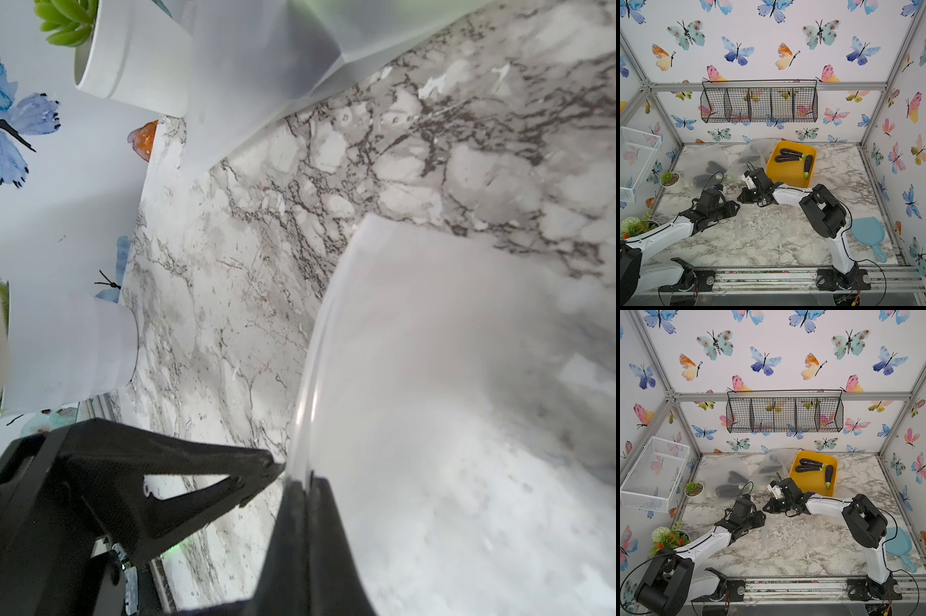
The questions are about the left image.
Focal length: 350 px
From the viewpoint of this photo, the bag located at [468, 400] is 133 mm away.
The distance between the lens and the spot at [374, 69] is 171 mm.
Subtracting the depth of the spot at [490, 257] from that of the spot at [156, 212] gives 235 mm.
